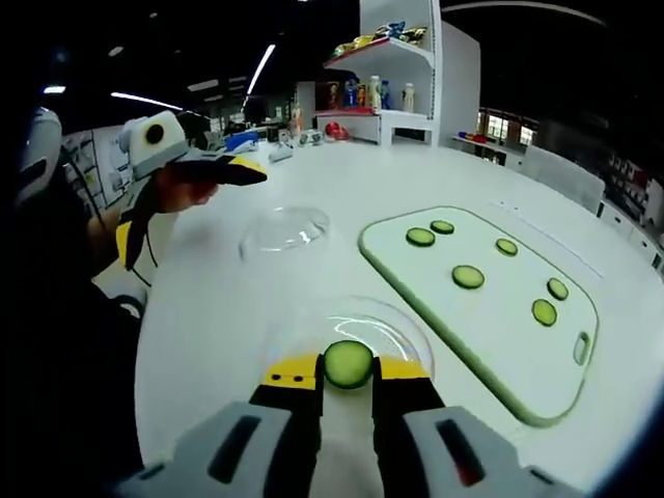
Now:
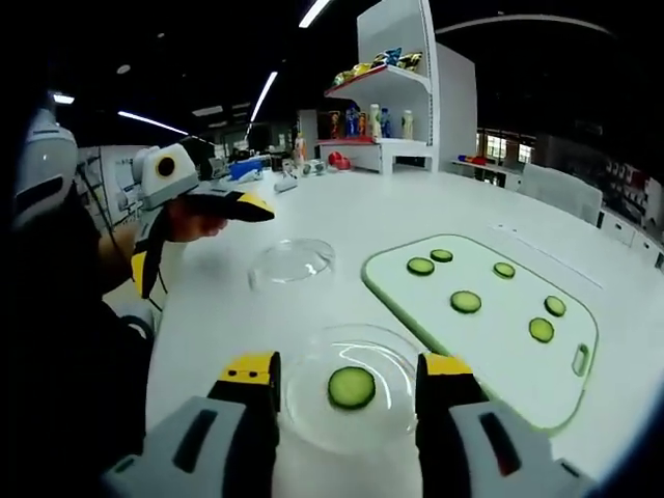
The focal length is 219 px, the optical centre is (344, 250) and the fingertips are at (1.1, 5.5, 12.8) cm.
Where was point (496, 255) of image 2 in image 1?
[498, 231]
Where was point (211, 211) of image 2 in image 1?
[200, 176]
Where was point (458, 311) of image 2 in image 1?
[459, 286]
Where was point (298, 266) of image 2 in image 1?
[291, 234]
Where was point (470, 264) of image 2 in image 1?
[472, 238]
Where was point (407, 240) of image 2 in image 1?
[406, 210]
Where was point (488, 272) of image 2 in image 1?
[490, 247]
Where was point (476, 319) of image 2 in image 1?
[478, 295]
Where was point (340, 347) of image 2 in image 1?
[336, 320]
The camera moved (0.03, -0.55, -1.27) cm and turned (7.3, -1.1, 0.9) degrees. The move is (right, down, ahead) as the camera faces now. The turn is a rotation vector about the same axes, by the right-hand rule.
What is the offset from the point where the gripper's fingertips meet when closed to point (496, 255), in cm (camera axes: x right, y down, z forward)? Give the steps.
Match in image 1: (498, 231)
Lens distortion: too large to triangulate
Depth by eye ~ 26.3 cm
Right of the camera ~ 22.1 cm
Down from the camera ~ 0.8 cm
From the fingertips = (right, down, depth) - fingertips = (22.1, 0.8, 26.3) - (1.1, 5.5, 12.8) = (21.0, -4.7, 13.5) cm
Would the fingertips close on that exact spot? no
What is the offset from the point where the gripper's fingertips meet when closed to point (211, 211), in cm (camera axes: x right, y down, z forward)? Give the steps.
Match in image 1: (200, 176)
Lens distortion: too large to triangulate
Depth by eye ~ 23.0 cm
Right of the camera ~ -16.3 cm
Down from the camera ~ -4.8 cm
From the fingertips = (right, down, depth) - fingertips = (-16.3, -4.8, 23.0) - (1.1, 5.5, 12.8) = (-17.4, -10.3, 10.2) cm
Would the fingertips close on that exact spot? no
